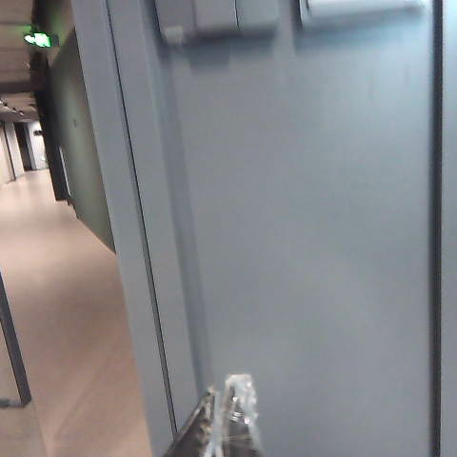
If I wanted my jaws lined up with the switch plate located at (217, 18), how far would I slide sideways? Left: 3.0 cm.
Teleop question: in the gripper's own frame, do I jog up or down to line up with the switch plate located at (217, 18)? Up.
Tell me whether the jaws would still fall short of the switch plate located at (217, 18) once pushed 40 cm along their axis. Nope.
